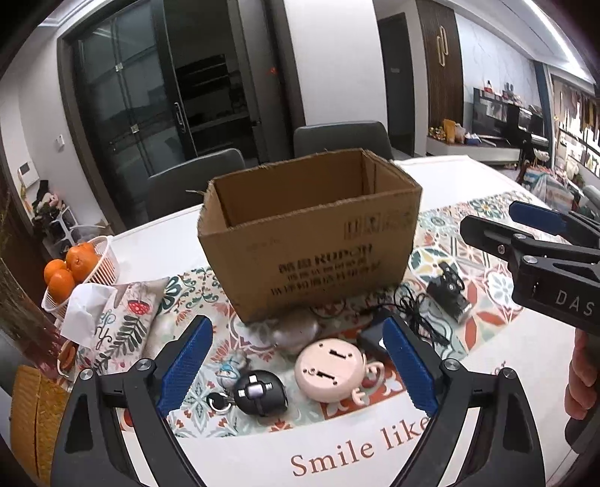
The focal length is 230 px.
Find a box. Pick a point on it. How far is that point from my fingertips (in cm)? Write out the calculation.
Where the fingertips would meet: pixel (297, 314), depth: about 13.1 cm
Box: pixel (311, 240), depth: about 21.6 cm
Forward = object depth - fingertip depth = 21.6 - 13.1 = 8.5 cm
Right of the fingertips: about 1.4 cm
Down from the fingertips: about -4.8 cm
Distance = sqrt(forward^2 + right^2 + down^2) = sqrt(8.5^2 + 1.4^2 + (-4.8)^2) = 9.9 cm
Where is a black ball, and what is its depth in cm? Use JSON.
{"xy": [258, 393], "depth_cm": 19.4}
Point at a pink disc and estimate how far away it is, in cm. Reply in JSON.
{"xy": [330, 371], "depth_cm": 19.5}
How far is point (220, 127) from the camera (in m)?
2.702
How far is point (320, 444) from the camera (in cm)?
16.6
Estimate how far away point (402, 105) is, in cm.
240.8
